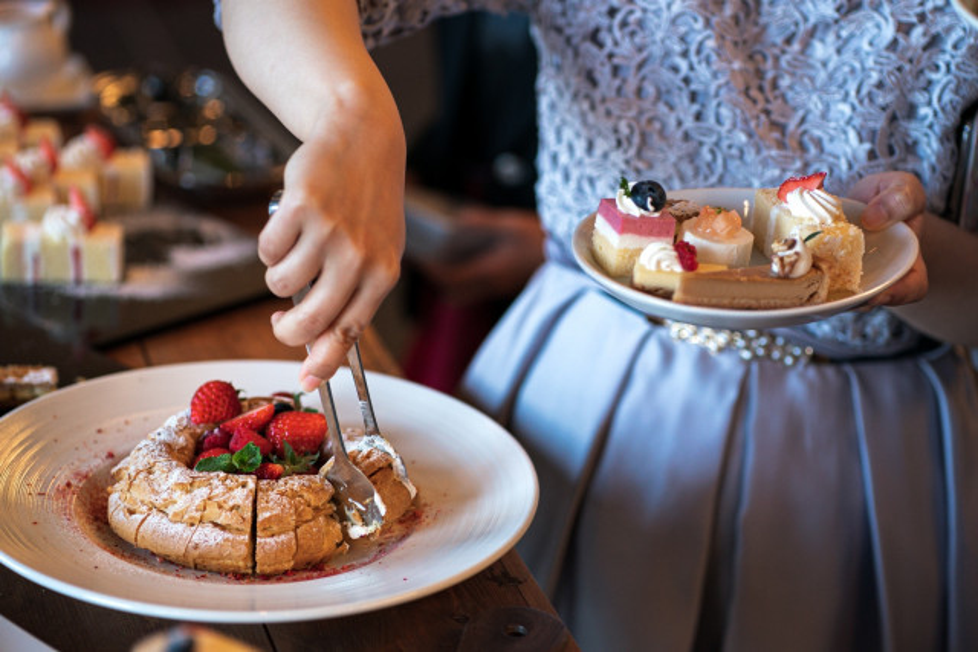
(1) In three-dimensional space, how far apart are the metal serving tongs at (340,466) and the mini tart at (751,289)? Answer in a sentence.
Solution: distance from the metal serving tongs at (340,466) to the mini tart at (751,289) is roughly 25.7 cm
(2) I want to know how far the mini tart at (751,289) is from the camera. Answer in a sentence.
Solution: The range from the camera to the mini tart at (751,289) is 84.9 cm.
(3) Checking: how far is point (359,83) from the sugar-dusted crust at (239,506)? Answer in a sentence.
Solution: The distance from point (359,83) to the sugar-dusted crust at (239,506) is 24.4 cm.
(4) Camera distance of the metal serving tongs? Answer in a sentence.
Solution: The metal serving tongs is at a depth of 88.4 cm.
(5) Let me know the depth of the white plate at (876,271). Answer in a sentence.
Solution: Judging by eye, the white plate at (876,271) is 89.6 cm from the camera.
